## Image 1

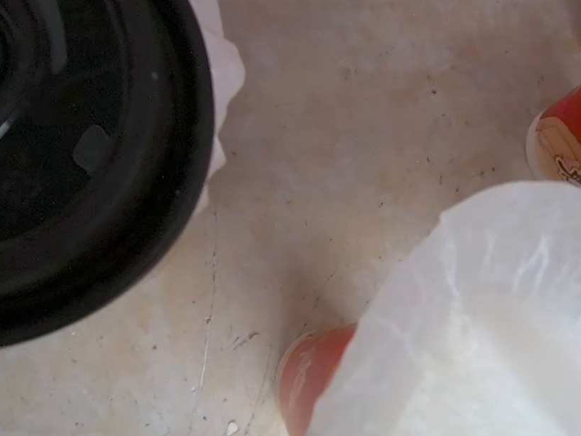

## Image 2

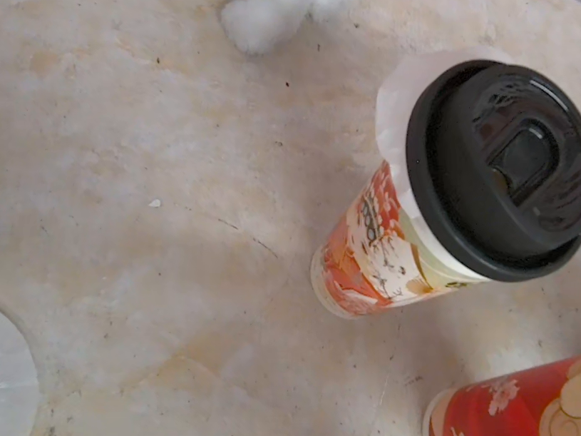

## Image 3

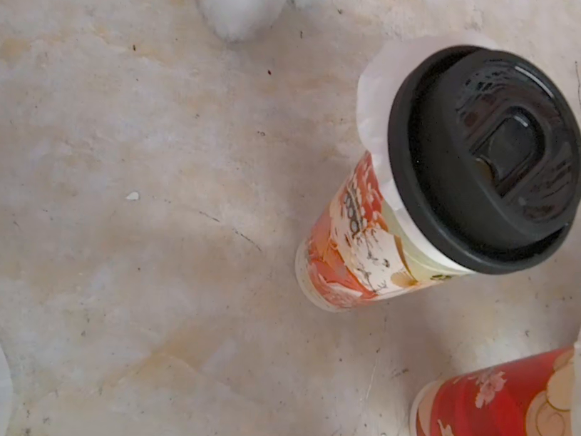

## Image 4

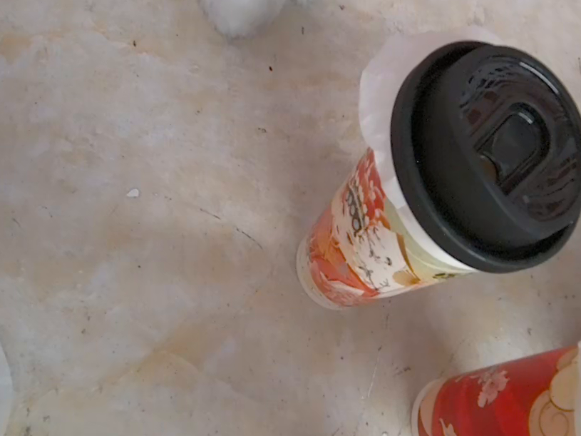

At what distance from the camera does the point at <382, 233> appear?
207 mm
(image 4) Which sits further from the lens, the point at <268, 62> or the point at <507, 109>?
The point at <268, 62>
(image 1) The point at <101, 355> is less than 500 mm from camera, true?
Yep
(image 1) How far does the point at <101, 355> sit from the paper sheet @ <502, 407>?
209 mm
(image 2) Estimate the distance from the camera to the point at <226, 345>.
308 mm
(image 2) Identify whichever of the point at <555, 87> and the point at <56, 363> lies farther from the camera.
The point at <56, 363>
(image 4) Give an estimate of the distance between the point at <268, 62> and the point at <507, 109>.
238 mm
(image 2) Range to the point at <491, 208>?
164 mm
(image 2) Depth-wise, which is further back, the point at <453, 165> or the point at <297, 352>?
The point at <297, 352>
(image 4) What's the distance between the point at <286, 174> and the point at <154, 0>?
149 mm
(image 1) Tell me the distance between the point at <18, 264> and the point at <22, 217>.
8 mm
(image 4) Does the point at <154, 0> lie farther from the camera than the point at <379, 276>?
Yep
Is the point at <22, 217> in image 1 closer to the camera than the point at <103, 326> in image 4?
Yep
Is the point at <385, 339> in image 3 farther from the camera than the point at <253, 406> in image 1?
Yep
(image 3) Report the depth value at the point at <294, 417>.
302 mm
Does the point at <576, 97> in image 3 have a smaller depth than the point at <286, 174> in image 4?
Nope
